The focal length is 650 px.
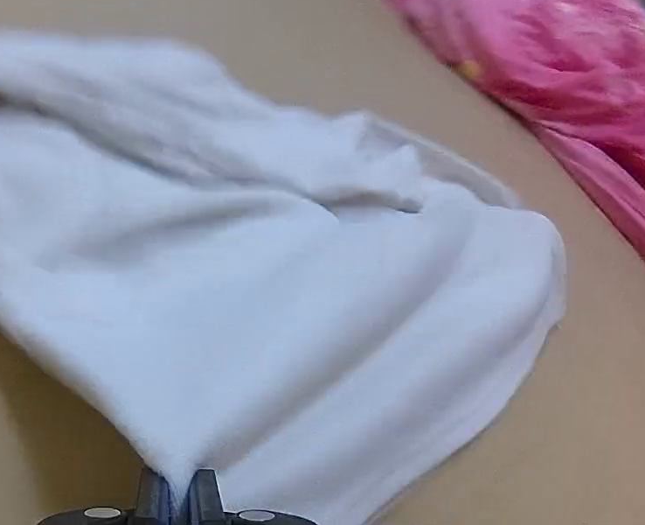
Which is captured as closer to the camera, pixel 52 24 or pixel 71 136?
pixel 71 136

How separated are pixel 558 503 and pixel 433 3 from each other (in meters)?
1.078

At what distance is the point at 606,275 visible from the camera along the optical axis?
75.4 cm

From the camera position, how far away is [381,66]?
90.8cm

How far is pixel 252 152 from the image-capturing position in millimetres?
400

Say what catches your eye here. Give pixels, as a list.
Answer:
- white garment [242, 284]

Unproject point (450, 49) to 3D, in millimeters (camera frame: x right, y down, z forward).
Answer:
(250, -395, 1168)

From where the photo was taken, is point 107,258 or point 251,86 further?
point 251,86

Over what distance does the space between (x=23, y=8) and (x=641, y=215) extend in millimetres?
883

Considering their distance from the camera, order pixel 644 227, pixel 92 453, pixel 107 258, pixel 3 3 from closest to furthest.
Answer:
pixel 92 453, pixel 107 258, pixel 3 3, pixel 644 227

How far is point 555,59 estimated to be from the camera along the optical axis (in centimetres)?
107.3

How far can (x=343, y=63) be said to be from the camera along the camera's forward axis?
822 mm

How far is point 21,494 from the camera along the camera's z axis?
0.697ft

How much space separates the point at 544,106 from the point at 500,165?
30.6cm

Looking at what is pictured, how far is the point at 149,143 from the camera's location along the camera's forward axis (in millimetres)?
376

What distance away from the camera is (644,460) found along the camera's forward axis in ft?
1.559

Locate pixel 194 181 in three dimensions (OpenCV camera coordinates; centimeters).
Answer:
(-7.3, -4.7, 37.1)

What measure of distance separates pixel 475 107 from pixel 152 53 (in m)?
0.675
